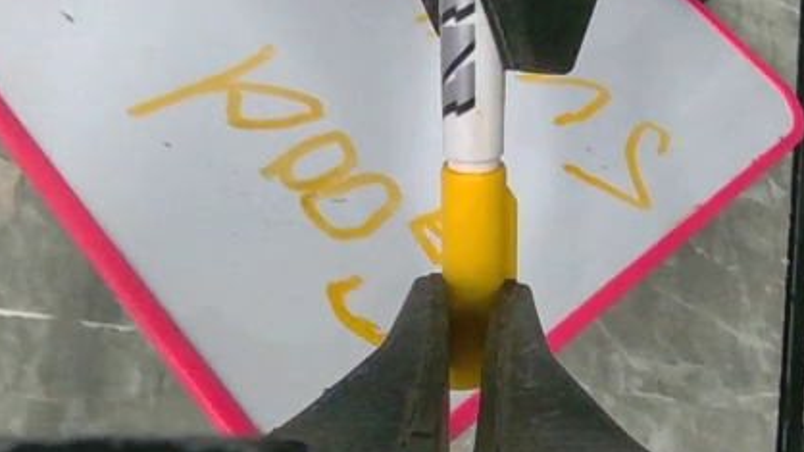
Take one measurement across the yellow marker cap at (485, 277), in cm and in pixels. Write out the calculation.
True span ~ 1.2 cm
Edge pixels: (445, 277), (516, 277)
Apparent span = 516 - 445 = 71 px
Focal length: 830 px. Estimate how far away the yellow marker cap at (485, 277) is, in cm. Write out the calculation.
Distance from the camera = focal length * true span / apparent span = 830 * 1.2 / 71 = 14.0 cm
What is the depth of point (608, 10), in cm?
34.9
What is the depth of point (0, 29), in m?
0.226
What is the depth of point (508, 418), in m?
0.087
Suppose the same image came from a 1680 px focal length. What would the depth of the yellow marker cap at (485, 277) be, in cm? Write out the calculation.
Distance from the camera = focal length * true span / apparent span = 1680 * 1.2 / 71 = 28.4 cm
